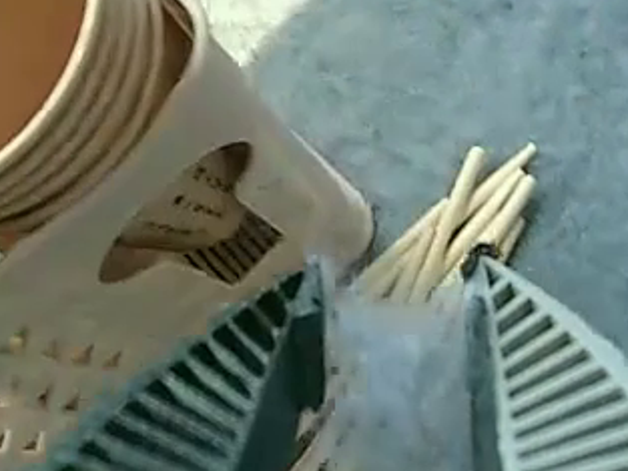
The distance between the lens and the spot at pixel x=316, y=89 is 14.3 inches.
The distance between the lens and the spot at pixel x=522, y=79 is 13.2 inches.
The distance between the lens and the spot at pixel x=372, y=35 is 14.2 inches.
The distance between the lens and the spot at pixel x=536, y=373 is 4.1 inches.
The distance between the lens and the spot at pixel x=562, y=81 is 13.0 inches.
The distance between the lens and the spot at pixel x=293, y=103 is 14.3 inches.
